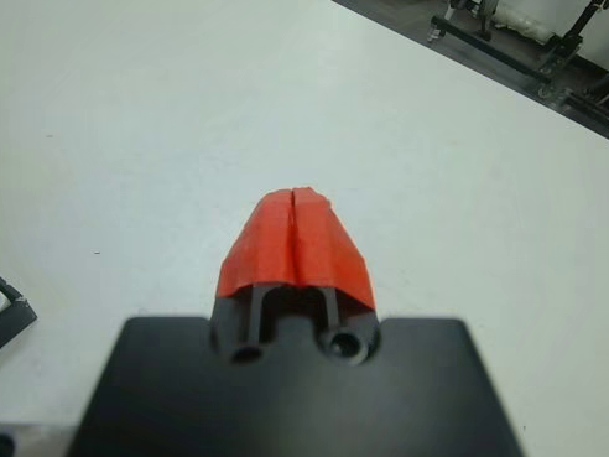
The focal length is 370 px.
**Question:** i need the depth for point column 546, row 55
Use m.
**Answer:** About 2.571 metres from the camera.

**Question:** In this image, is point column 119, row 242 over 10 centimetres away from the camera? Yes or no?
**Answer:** yes

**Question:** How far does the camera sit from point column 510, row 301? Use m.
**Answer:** That's 0.256 metres.

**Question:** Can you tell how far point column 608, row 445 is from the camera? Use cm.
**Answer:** 20.6 centimetres.

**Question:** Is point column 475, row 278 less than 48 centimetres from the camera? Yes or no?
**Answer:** yes

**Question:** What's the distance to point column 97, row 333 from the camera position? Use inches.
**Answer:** About 7.0 inches from the camera.

